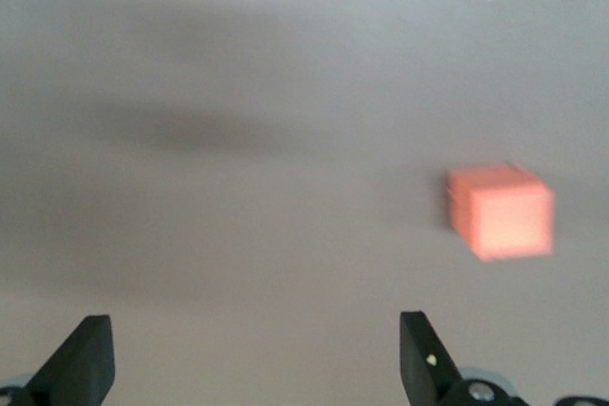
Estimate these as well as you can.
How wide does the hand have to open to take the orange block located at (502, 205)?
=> Measured across, the orange block located at (502, 205) comes to 9.1 centimetres.
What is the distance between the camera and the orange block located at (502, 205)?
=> The distance from the camera to the orange block located at (502, 205) is 40.6 centimetres.
